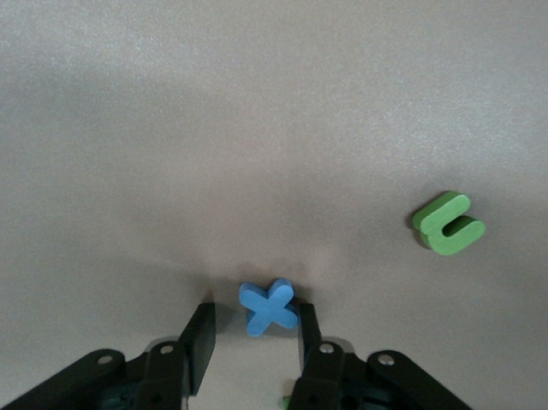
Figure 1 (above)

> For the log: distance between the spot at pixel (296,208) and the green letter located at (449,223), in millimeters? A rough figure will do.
70 millimeters
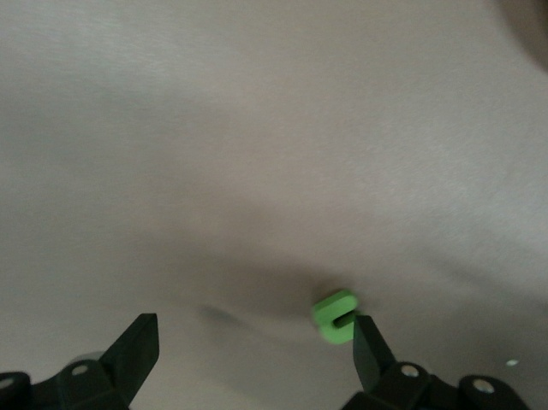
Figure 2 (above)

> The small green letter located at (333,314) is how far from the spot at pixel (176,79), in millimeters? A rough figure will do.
139 millimeters
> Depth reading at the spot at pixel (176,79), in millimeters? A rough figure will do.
158 millimeters
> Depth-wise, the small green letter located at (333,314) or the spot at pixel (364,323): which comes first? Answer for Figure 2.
The spot at pixel (364,323)
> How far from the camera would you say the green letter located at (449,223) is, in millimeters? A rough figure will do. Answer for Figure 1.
148 millimeters
